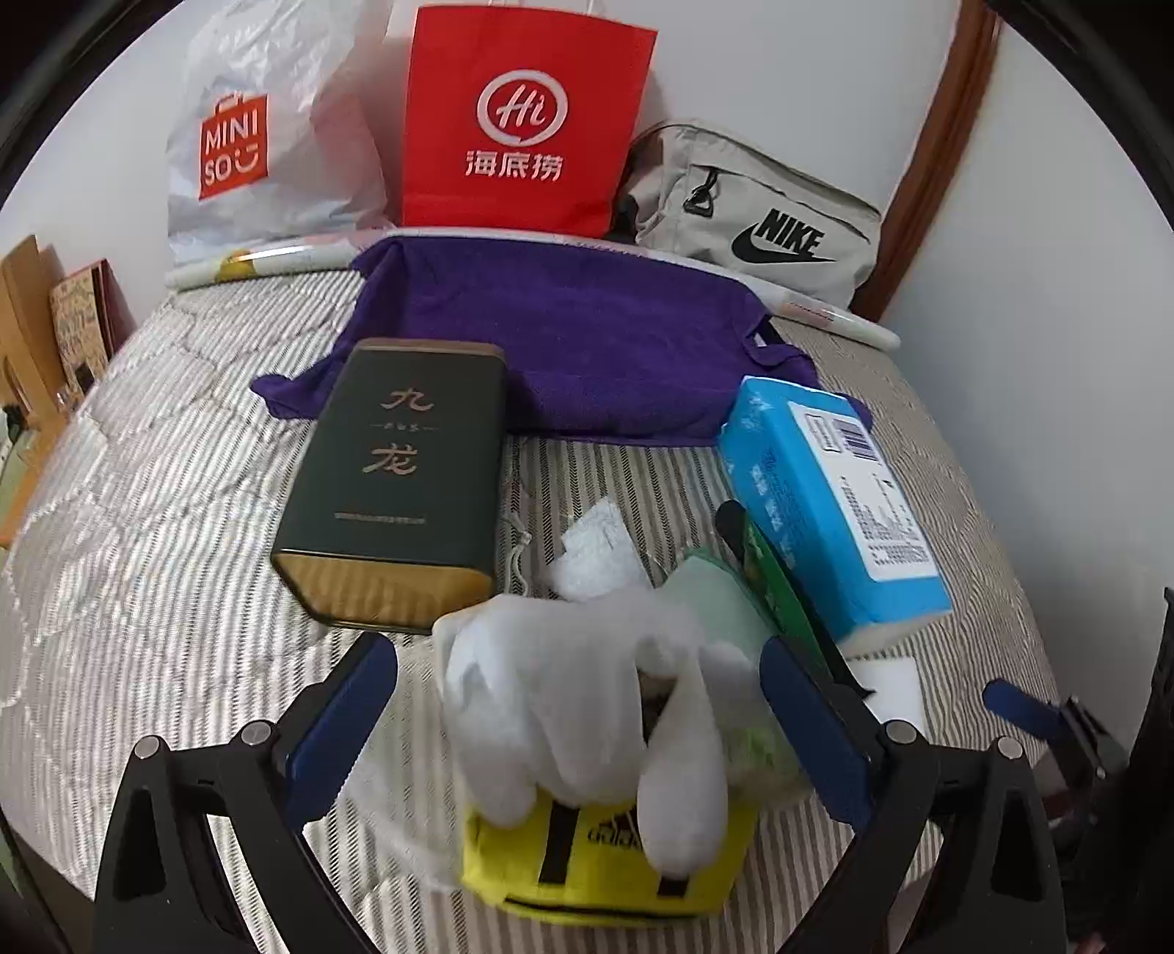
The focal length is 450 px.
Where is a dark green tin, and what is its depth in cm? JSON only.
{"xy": [400, 478], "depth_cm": 14.6}
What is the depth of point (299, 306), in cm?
29.9
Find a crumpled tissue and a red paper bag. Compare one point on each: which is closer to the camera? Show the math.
Crumpled tissue: pixel (599, 551), depth ≈ 20.4 cm
Red paper bag: pixel (522, 125), depth ≈ 31.3 cm
Comparison: 20.4 < 31.3
Closer to the camera: crumpled tissue
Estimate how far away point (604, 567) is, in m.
0.200
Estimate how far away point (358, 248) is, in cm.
31.9
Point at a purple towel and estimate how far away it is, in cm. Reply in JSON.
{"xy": [580, 331], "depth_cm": 32.6}
